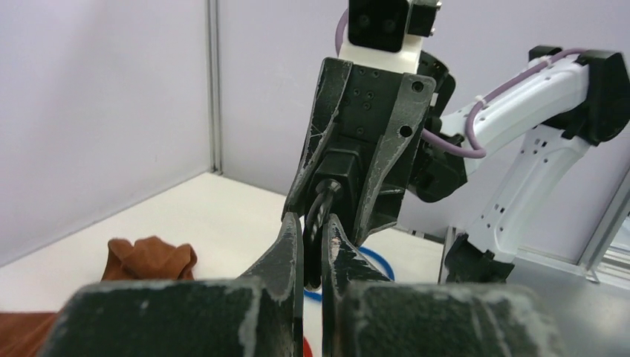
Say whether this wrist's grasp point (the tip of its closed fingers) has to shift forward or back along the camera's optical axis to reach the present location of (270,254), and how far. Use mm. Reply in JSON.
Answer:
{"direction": "back", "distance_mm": 53}

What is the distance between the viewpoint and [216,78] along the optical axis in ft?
3.050

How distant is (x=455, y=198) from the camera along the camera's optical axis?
0.784m

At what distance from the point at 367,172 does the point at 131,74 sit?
2.382 ft

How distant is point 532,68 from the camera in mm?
378

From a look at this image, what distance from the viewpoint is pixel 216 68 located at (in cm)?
92.0

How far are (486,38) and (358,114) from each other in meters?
0.575

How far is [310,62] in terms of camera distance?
809mm

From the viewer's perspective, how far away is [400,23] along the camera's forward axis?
212 millimetres

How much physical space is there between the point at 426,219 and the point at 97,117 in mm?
797

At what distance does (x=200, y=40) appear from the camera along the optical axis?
0.866 meters

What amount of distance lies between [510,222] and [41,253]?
0.801m

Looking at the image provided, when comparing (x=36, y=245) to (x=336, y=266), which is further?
(x=36, y=245)

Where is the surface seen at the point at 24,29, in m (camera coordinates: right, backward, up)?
(-0.488, -0.528, 0.248)

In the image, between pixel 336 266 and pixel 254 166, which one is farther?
pixel 254 166

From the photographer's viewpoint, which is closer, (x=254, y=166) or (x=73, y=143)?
(x=73, y=143)

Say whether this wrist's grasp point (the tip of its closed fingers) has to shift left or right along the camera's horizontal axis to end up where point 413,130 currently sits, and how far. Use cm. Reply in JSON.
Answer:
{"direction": "right", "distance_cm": 5.9}

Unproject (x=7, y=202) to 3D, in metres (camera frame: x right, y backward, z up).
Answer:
(-0.554, -0.564, -0.040)

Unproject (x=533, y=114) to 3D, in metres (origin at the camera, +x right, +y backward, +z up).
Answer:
(0.246, -0.367, 0.075)

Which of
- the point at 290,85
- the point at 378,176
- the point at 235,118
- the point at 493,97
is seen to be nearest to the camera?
the point at 378,176

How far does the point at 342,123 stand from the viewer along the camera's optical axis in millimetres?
228

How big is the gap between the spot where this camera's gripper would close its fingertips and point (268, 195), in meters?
0.746

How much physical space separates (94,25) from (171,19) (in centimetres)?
19.0

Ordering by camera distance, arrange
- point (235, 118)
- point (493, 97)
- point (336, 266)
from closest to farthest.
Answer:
point (336, 266) → point (493, 97) → point (235, 118)

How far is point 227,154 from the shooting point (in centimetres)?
102.9

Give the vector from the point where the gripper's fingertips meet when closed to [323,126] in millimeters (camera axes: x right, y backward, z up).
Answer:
(4, -50, 52)

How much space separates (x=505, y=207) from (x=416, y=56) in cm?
32.3
